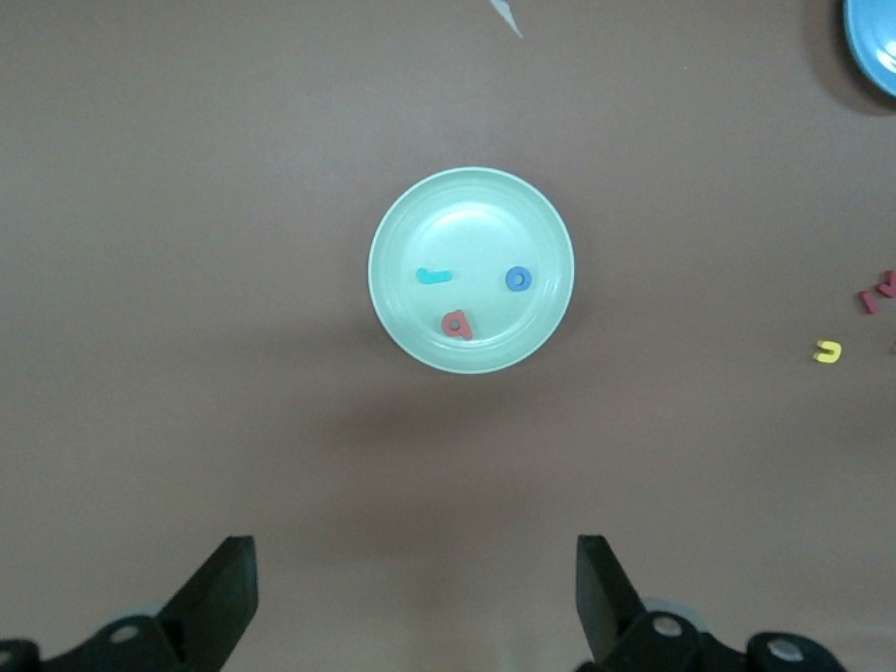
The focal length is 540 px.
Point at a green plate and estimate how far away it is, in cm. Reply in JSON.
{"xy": [471, 266], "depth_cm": 53.9}
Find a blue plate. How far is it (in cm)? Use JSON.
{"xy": [865, 48], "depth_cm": 51.1}
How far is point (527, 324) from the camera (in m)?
0.550
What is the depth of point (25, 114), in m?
0.484
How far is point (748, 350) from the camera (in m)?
0.585
